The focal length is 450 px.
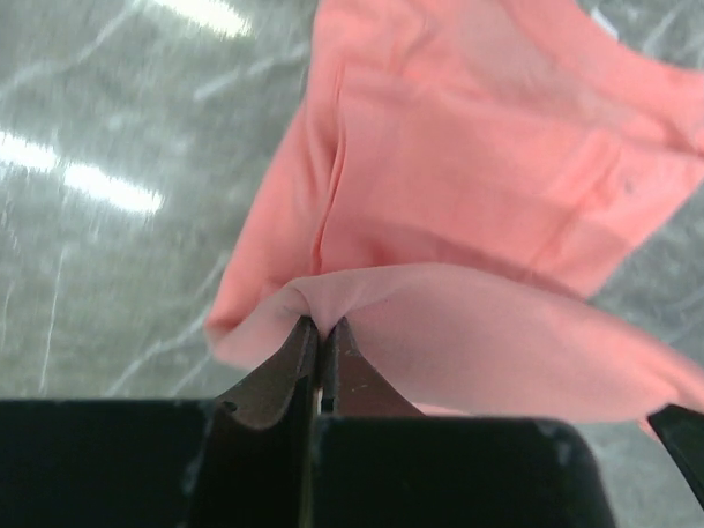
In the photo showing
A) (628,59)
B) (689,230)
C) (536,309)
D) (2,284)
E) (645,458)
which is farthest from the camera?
(645,458)

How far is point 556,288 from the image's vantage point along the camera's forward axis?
300 millimetres

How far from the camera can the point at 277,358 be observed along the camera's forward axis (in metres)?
0.102

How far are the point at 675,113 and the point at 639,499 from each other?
391 millimetres

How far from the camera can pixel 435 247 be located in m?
0.271

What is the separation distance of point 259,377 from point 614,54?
0.278 metres

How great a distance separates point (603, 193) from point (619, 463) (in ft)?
0.953

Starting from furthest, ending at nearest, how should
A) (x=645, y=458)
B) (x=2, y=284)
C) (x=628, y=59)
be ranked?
(x=645, y=458)
(x=628, y=59)
(x=2, y=284)

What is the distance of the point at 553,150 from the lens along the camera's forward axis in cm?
26.5

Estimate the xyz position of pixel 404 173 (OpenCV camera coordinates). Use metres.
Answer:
(0.029, -0.050, 0.251)

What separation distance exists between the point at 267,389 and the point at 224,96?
0.184m

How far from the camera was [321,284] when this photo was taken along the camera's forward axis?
149mm

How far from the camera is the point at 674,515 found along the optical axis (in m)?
0.485

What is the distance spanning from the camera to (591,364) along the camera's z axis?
0.211 meters

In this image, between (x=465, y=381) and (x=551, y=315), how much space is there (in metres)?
0.052

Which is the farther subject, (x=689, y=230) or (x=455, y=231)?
(x=689, y=230)

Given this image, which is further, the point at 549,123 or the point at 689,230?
the point at 689,230

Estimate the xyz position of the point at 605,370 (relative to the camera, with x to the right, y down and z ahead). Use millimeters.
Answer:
(119, 50, 212)

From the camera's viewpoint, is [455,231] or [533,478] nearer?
[533,478]

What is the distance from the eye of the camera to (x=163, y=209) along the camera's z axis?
241 mm

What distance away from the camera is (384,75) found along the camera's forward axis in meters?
0.229

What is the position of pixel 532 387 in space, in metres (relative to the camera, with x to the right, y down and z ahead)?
(0.084, 0.057, 0.208)

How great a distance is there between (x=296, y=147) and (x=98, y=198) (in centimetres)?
10.6
